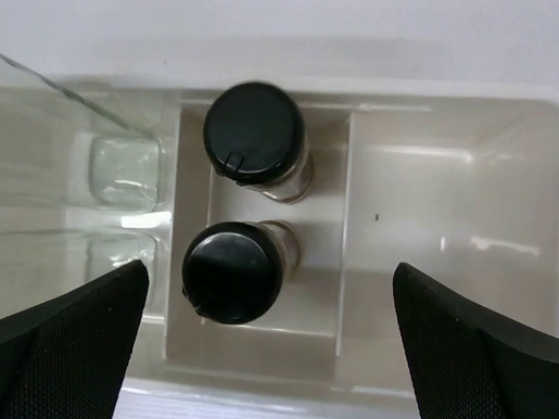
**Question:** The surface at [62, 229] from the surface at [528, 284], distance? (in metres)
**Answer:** About 0.277 m apart.

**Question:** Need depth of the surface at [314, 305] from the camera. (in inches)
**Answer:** That's 10.5 in.

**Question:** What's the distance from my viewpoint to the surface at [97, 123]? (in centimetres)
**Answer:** Estimated at 26.1 cm.

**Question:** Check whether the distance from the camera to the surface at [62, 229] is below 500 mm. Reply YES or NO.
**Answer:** YES.

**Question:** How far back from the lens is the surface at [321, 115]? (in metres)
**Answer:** I'd estimate 0.210 m.

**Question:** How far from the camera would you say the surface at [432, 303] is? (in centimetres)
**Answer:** It's roughly 10.7 cm from the lens.

